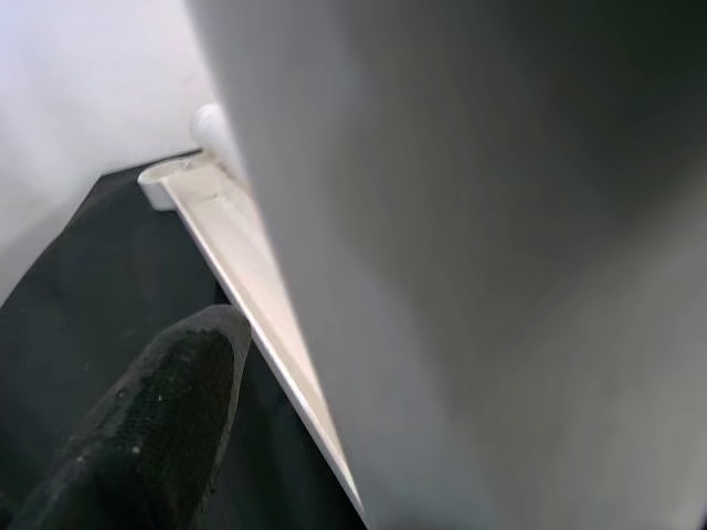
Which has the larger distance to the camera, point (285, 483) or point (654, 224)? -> point (285, 483)
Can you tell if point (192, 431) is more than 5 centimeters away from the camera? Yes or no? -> Yes
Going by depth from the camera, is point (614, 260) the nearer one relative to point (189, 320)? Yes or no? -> No
